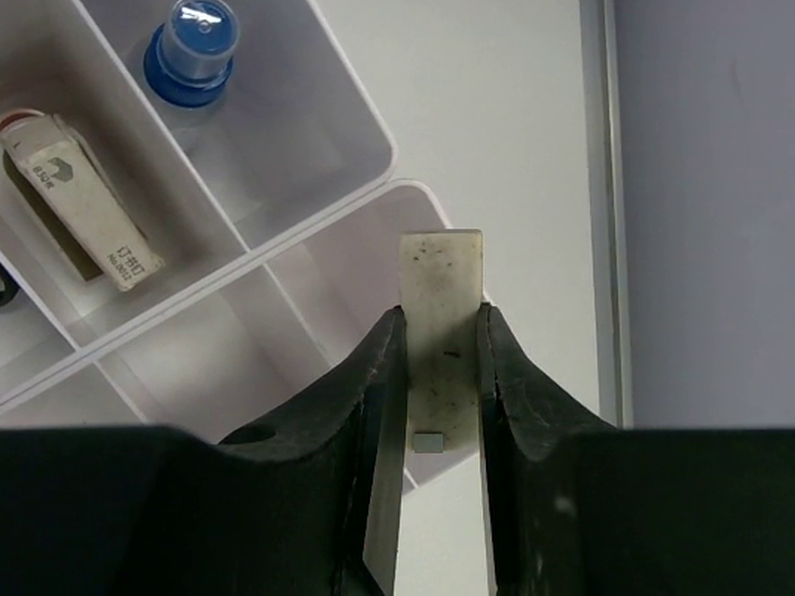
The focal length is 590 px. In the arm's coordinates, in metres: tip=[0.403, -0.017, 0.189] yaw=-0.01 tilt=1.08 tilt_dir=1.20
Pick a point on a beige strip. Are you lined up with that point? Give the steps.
Beige strip: at (440, 266)
Spot straight below the gripper: (273, 311)
Error right in the picture ≈ -0.008 m (measured in the arm's xy plane; from this camera angle, the point appears right of the landing spot)
Error up in the picture ≈ 0.013 m
Picture right, in the arm's axes = (cos(yaw), sin(yaw)) = (cos(-0.01), sin(-0.01)) = (1.000, -0.010)
Picture up, in the arm's axes = (-sin(yaw), cos(yaw)) = (0.010, 1.000)
Move = error right × picture right + error up × picture up = -0.008 × (1.000, -0.010) + 0.013 × (0.010, 1.000) = (-0.008, 0.013) m
New position = tip + move = (0.403, -0.017) + (-0.008, 0.013) = (0.395, -0.004) m
Distance to move = √((-0.008)² + 0.013²) = 0.015 m
Lined up (within 0.02 m)? 0.015 < 0.02, so yes
